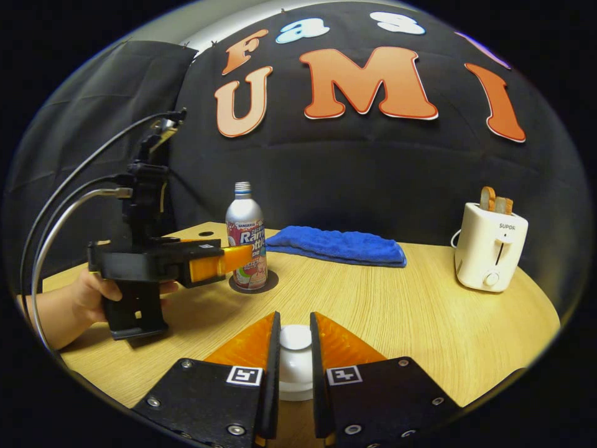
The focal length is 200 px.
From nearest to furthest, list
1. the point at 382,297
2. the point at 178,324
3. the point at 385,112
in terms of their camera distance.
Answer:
the point at 178,324 → the point at 382,297 → the point at 385,112

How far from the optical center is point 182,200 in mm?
783

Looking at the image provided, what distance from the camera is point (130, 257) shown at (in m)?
0.128

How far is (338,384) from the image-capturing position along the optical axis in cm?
5.5

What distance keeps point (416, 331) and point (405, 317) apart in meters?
0.034

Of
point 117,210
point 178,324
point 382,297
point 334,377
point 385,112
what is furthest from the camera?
point 117,210

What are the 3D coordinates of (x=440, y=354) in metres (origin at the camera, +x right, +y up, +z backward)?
(0.167, -0.159, -0.141)

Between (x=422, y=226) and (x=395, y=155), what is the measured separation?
0.728 feet

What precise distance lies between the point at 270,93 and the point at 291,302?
63.5 cm

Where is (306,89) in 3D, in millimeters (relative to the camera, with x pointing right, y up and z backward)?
(29, 434, -464)

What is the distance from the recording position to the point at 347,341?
0.322 ft

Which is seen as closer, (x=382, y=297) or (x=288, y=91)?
(x=382, y=297)

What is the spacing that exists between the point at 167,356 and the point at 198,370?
165mm

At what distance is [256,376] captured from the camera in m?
0.058

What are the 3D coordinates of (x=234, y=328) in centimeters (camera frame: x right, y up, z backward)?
(-7.8, -14.5, -21.2)

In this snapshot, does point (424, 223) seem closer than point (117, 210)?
Yes

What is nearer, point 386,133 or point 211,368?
point 211,368

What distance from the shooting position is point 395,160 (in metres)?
0.454

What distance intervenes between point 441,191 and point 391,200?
0.145 meters

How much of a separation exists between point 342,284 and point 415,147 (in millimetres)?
406

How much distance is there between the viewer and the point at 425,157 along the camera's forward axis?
41.4 cm

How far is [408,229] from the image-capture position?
507 mm

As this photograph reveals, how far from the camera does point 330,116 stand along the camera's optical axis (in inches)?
18.62
